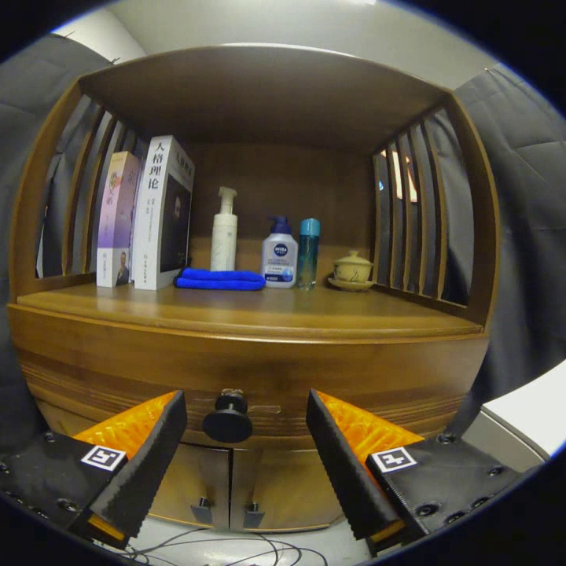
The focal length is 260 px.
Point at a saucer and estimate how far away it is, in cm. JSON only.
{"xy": [344, 285], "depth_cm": 45.1}
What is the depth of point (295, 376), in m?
0.194
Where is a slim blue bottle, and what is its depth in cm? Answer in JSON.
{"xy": [309, 225], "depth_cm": 43.7}
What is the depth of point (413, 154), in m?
0.319
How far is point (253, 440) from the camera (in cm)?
19.9
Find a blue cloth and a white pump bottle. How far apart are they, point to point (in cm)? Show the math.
Blue cloth: at (194, 277), depth ≈ 37.5 cm
White pump bottle: at (226, 221), depth ≈ 42.8 cm
Offset in the image plane ≈ 12.3 cm
Depth offset = 42.8 - 37.5 = 5.3 cm
Distance = √(offset in the image plane² + depth offset²) = √(12.3² + 5.3²) = 13.4 cm
